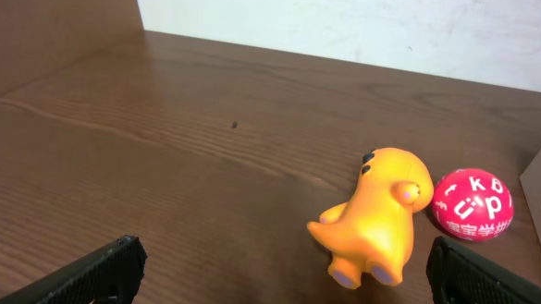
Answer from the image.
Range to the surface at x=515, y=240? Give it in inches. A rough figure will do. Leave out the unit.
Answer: 11
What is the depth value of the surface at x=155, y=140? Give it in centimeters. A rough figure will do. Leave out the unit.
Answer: 38
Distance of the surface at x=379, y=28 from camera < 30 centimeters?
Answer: No
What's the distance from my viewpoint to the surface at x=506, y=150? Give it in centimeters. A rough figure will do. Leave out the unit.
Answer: 38
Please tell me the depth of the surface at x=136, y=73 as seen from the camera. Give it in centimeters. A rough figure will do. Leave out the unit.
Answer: 53
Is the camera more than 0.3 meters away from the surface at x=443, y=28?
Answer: Yes
